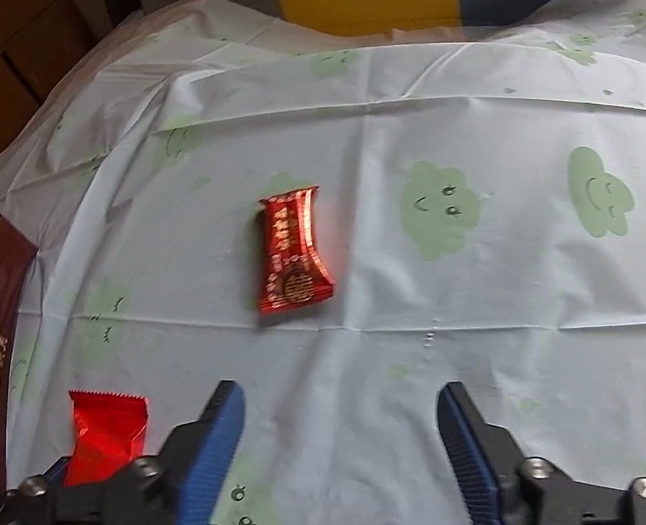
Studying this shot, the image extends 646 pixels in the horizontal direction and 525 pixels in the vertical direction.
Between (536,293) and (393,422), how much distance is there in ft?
0.30

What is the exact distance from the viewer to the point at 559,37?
46.5 cm

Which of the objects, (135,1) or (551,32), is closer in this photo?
(551,32)

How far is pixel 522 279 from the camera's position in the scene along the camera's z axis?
177 millimetres

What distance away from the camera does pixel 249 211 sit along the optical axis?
246 mm

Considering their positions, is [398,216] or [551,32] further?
[551,32]

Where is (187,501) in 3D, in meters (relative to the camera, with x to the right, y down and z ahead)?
(-0.028, 0.049, 0.068)

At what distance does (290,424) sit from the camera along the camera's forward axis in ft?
0.56

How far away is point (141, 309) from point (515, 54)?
0.34m

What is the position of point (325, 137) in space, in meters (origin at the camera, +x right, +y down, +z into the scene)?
(0.001, -0.086, 0.264)

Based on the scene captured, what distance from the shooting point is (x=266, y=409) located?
6.96 inches

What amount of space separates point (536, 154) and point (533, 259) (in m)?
0.08

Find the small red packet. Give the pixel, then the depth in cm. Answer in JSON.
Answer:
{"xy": [292, 252], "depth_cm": 20.4}

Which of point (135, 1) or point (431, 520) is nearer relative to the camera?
point (431, 520)

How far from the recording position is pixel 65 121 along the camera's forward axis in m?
0.42

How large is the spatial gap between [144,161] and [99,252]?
0.09 m

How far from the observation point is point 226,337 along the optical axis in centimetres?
20.3

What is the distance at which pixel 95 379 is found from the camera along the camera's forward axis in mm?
208
